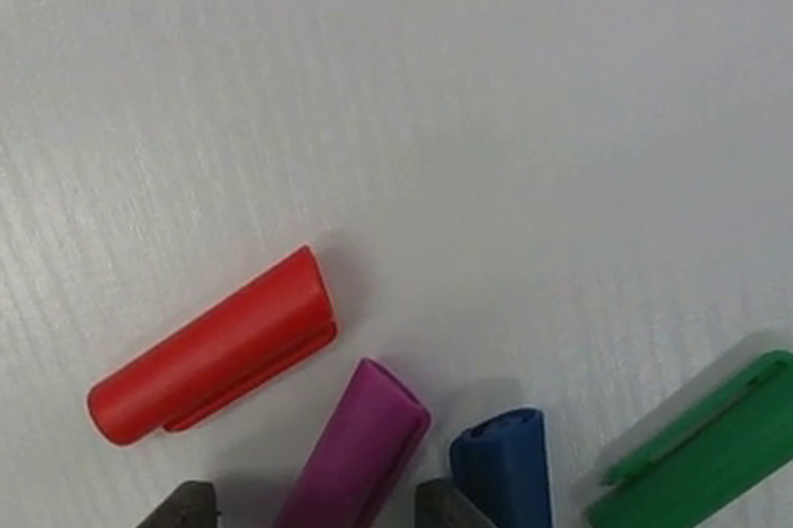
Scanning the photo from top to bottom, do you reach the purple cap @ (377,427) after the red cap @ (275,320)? yes
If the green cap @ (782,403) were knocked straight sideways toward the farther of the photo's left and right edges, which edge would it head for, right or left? left
